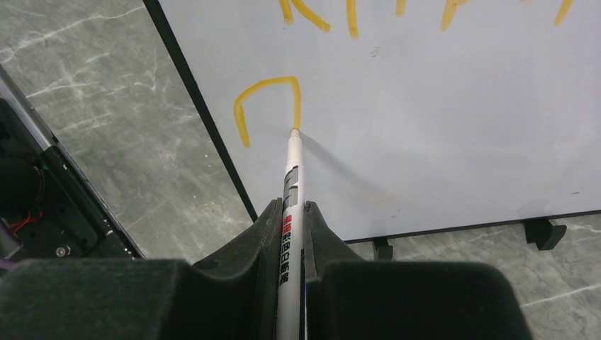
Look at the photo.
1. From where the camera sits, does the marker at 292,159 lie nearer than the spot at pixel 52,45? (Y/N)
Y
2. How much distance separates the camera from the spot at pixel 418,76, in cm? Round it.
Its depth is about 16 centimetres.
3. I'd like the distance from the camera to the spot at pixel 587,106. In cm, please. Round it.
Close to 18 centimetres.
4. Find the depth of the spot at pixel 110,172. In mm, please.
The spot at pixel 110,172 sits about 328 millimetres away.
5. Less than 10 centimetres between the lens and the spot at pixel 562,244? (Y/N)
N
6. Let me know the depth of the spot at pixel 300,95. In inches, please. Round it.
The depth is 6 inches.
